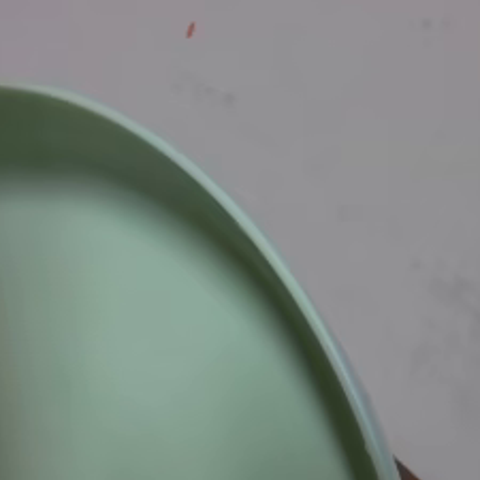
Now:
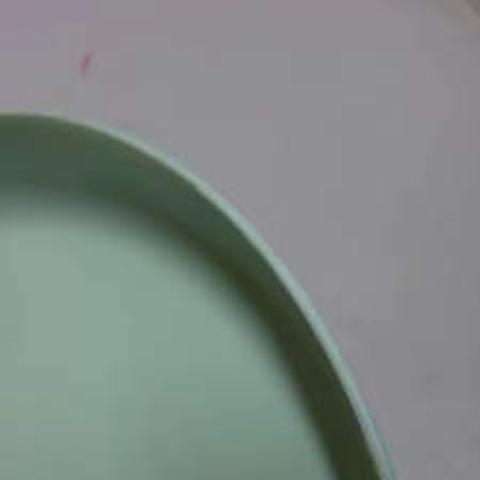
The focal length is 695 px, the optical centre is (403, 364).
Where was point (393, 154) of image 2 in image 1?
out of view
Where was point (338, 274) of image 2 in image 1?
[440, 236]
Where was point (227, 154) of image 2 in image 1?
[328, 116]
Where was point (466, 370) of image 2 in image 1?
out of view
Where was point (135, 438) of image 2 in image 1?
[269, 360]
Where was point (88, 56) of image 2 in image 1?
[193, 23]
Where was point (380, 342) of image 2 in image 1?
out of view
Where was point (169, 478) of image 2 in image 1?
[305, 403]
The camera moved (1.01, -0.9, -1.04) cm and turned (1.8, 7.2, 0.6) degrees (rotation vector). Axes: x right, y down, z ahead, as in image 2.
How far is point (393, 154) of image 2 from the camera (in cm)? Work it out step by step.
In image 1: out of view, so can't triangulate
Depth ≈ 44.9 cm
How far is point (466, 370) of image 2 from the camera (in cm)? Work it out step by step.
In image 1: out of view, so can't triangulate
Depth ≈ 47.7 cm
